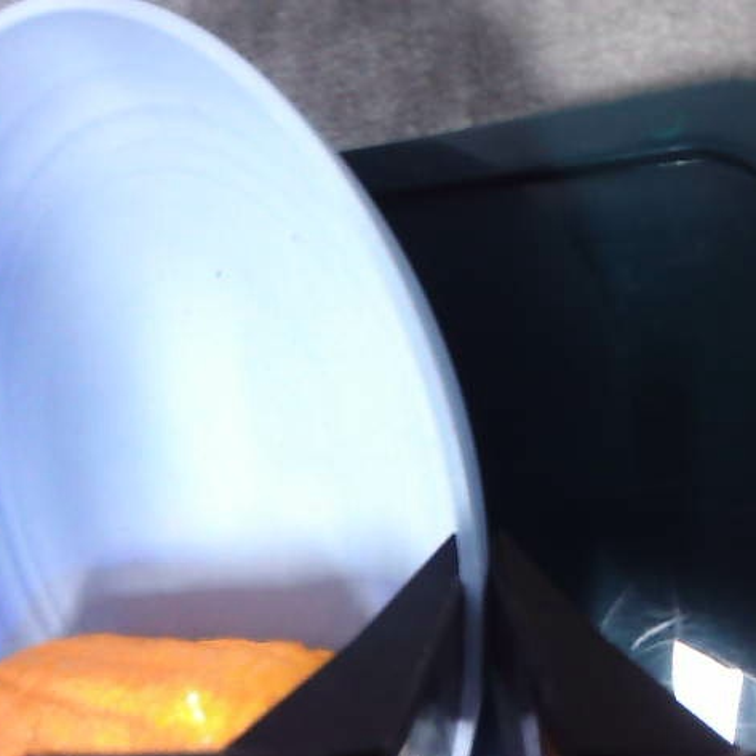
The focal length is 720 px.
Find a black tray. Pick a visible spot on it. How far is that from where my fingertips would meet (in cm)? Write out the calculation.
Where the fingertips would meet: pixel (480, 554), depth: about 12.3 cm
Black tray: pixel (651, 270), depth: about 12.5 cm
Ahead = object depth - fingertip depth = 12.5 - 12.3 = 0.2 cm
Right of the fingertips: about 3.0 cm
Down from the fingertips: about -4.9 cm
Distance = sqrt(ahead^2 + right^2 + down^2) = sqrt(0.2^2 + 3.0^2 + (-4.9)^2) = 5.7 cm
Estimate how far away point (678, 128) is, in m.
0.118
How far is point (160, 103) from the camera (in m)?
0.140
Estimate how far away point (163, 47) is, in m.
0.129
